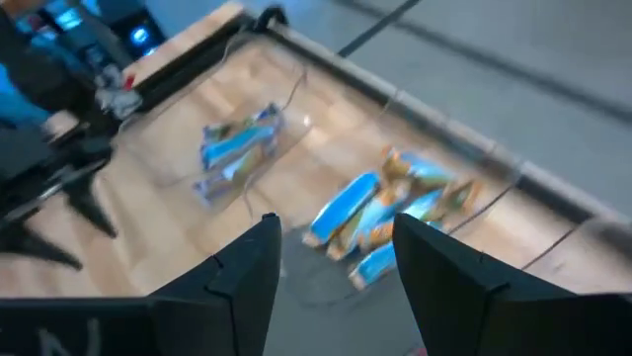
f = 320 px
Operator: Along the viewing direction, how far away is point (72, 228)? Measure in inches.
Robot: 20.4 inches.
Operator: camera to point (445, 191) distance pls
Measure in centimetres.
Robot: 39.0 centimetres.
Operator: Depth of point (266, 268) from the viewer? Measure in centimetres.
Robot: 8.2 centimetres.
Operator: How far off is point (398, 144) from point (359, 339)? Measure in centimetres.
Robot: 26.6 centimetres.
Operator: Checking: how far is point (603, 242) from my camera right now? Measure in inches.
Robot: 13.5 inches.
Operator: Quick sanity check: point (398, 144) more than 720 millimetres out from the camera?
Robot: No.
